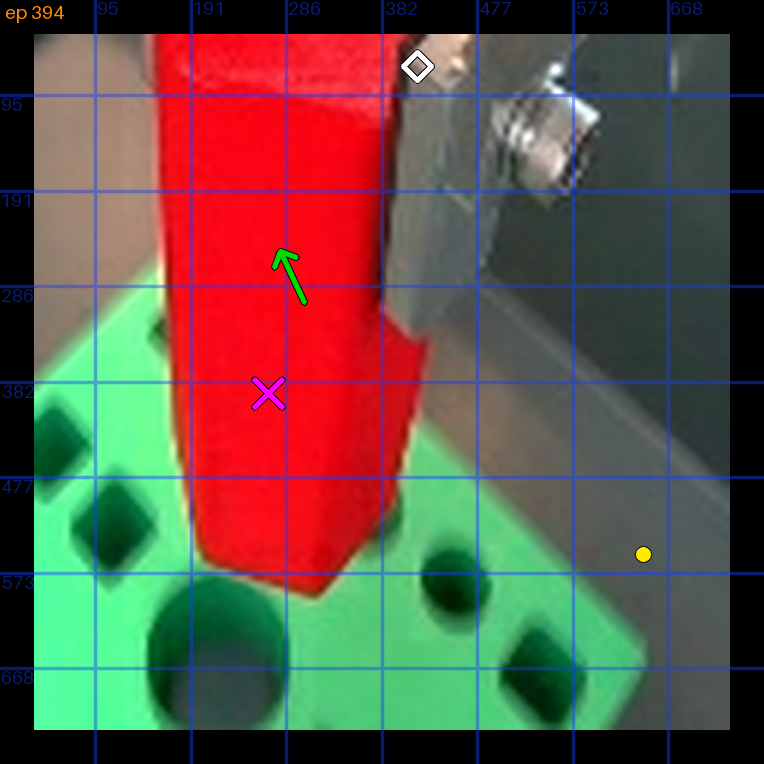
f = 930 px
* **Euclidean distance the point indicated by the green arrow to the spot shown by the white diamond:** 3.0 cm.
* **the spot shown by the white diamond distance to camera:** 11.6 cm.
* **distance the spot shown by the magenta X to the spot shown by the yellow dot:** 31.2 cm.
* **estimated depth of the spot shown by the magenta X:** 15.1 cm.
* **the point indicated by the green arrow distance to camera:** 13.4 cm.
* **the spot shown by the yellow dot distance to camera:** 42.8 cm.
